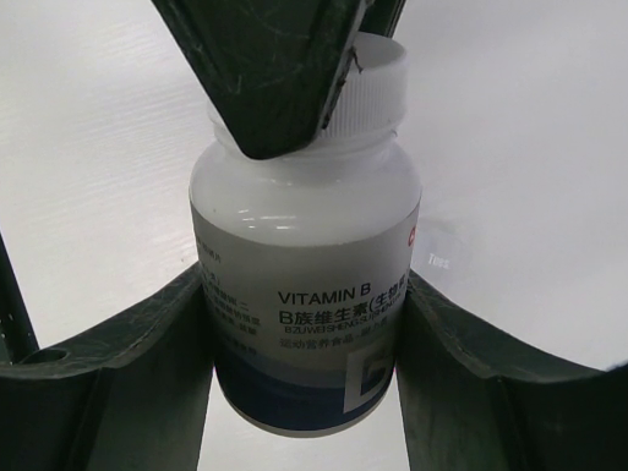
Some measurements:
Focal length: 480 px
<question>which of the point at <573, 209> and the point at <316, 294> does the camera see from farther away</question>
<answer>The point at <573, 209>.</answer>
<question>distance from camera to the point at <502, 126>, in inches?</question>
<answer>13.5 inches.</answer>
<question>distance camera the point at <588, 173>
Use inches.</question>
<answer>13.8 inches.</answer>
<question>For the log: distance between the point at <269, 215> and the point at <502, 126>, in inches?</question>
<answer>12.0 inches.</answer>
